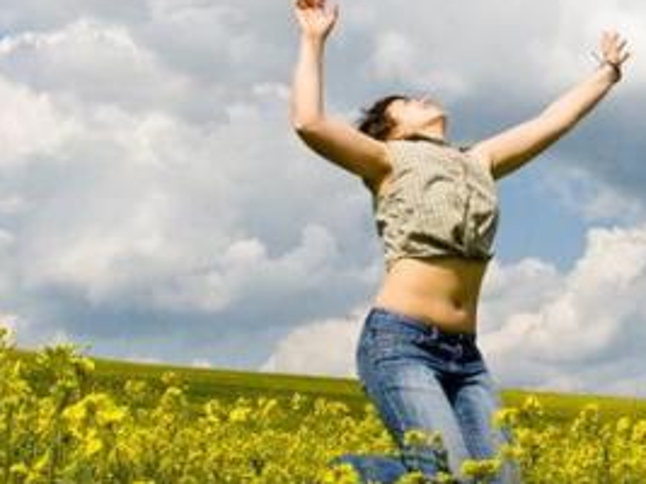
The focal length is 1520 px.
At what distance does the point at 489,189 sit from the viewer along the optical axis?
6527 millimetres

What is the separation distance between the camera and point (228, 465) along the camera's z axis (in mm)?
8758

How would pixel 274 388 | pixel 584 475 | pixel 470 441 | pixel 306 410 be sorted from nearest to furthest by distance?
pixel 470 441
pixel 584 475
pixel 306 410
pixel 274 388

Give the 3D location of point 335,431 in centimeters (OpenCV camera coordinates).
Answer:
(11, 153, 1245)

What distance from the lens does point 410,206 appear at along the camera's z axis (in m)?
6.30

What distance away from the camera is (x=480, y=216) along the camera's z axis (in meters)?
6.36

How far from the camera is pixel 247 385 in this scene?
34527 mm

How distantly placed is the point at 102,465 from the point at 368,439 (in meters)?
5.76

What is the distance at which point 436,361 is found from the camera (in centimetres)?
620

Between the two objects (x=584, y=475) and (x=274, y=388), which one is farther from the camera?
(x=274, y=388)

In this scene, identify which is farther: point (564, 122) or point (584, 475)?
point (584, 475)

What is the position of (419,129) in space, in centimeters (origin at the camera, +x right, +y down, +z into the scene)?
(43, -50, 678)

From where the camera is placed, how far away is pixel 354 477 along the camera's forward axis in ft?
16.6

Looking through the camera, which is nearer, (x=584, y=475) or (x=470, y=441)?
(x=470, y=441)

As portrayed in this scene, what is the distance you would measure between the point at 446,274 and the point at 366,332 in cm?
40

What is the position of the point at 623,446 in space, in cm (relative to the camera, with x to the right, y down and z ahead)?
(192, 132, 970)

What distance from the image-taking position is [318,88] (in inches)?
247

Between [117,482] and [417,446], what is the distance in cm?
233

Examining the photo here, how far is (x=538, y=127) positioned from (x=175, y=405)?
2380mm

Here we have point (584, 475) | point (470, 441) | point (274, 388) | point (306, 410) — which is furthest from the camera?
point (274, 388)

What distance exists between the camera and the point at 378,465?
615cm

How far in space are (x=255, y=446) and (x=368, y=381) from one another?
3.87 meters

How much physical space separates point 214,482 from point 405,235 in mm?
2475
